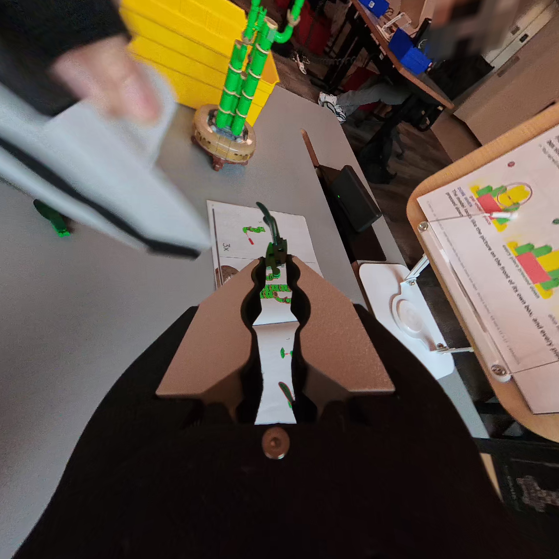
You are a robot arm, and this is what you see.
the surface at <316, 146> distance to camera - 577 mm
the surface at <23, 3> range from camera - 58 mm
d(the surface at <23, 3>, the surface at <355, 35>) - 3460 mm
the surface at <498, 500> depth value - 46 mm
